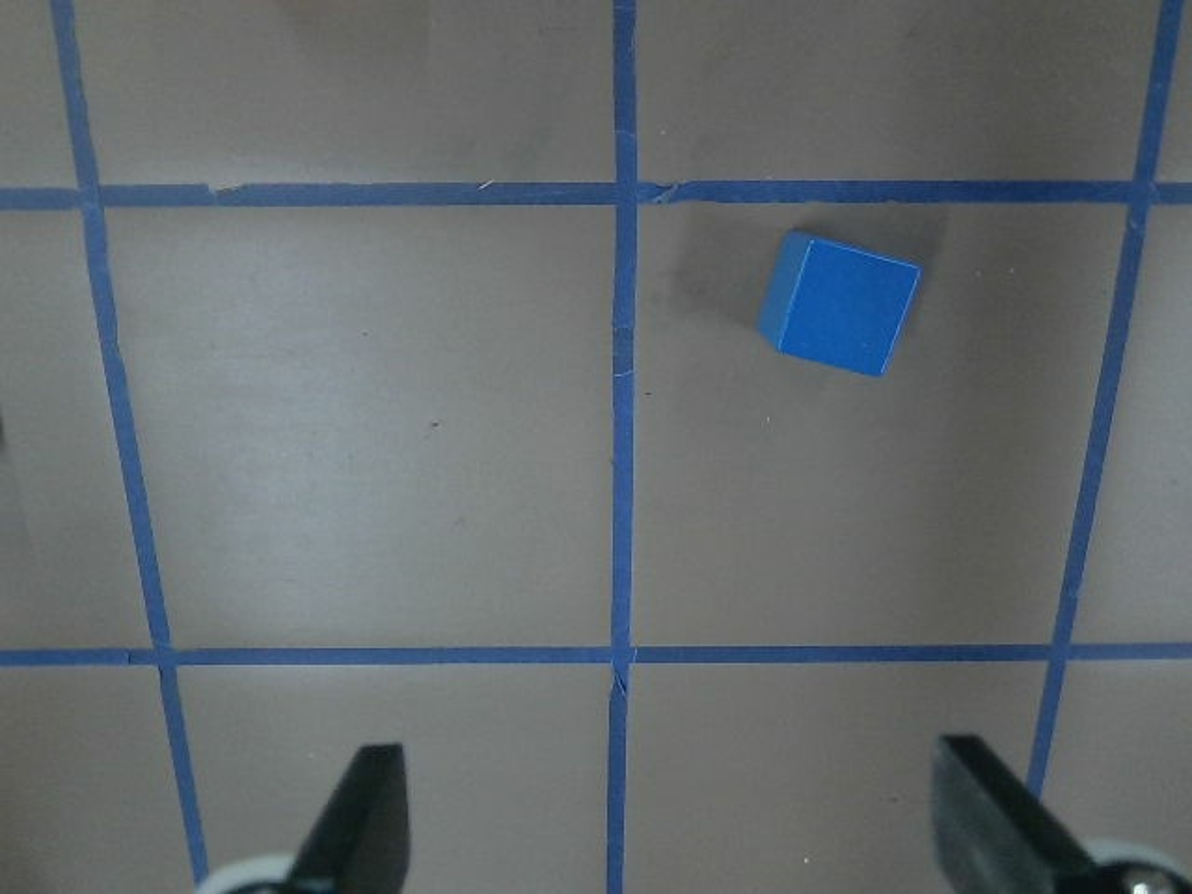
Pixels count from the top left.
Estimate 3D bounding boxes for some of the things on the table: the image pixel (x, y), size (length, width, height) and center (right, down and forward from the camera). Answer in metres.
1. blue cube: [844, 306], [0.053, 0.048, 0.052], [0.102, -0.066, 0.383] m

